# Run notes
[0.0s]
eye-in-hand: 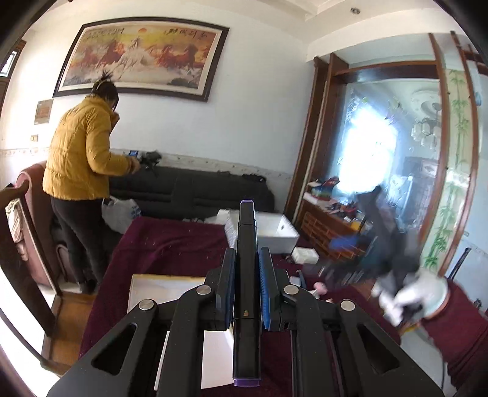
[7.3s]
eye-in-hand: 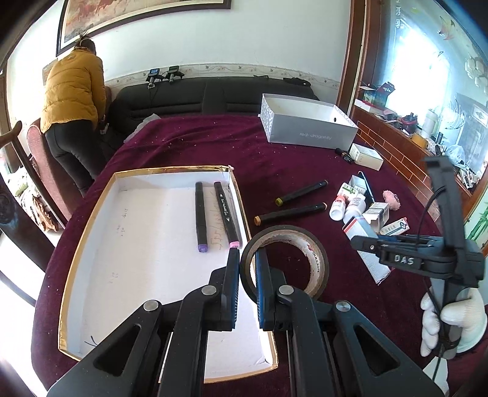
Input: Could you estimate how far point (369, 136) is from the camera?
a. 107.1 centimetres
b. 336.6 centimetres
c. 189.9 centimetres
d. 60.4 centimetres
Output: a. 107.1 centimetres
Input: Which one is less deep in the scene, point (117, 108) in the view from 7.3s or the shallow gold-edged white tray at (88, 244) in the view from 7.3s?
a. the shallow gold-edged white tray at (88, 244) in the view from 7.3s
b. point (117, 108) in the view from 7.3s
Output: a. the shallow gold-edged white tray at (88, 244) in the view from 7.3s
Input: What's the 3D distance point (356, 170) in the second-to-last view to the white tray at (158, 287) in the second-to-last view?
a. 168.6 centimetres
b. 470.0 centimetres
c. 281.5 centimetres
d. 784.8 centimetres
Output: a. 168.6 centimetres
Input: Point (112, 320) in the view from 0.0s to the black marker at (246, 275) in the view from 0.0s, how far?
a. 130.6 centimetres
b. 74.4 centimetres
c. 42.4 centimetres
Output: c. 42.4 centimetres
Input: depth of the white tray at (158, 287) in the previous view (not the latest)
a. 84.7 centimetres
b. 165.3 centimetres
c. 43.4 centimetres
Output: c. 43.4 centimetres
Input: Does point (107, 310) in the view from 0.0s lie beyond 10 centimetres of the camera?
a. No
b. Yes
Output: b. Yes
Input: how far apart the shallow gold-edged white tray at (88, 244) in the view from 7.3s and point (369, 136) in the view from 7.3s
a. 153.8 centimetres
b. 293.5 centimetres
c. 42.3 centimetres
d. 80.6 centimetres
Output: a. 153.8 centimetres
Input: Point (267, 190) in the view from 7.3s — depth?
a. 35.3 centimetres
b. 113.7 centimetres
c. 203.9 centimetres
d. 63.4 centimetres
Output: a. 35.3 centimetres
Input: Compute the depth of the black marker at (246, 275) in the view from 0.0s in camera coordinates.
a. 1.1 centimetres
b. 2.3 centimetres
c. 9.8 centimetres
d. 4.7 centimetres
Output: c. 9.8 centimetres
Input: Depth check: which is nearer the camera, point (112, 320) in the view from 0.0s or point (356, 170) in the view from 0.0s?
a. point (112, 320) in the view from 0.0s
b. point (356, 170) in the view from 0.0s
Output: a. point (112, 320) in the view from 0.0s
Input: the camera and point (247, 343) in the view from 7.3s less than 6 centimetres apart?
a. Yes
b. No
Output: b. No
